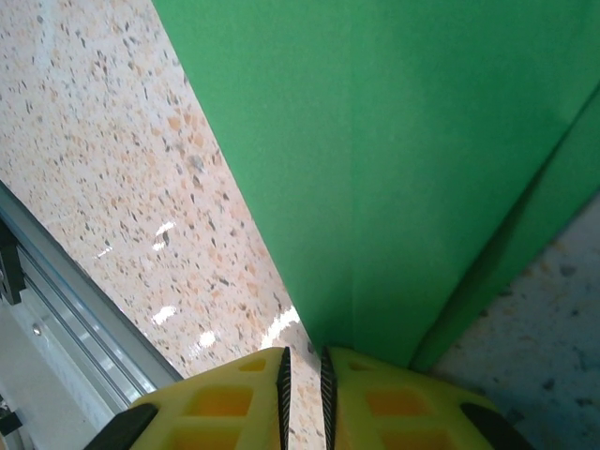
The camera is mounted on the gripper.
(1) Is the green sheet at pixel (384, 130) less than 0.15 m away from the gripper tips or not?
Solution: yes
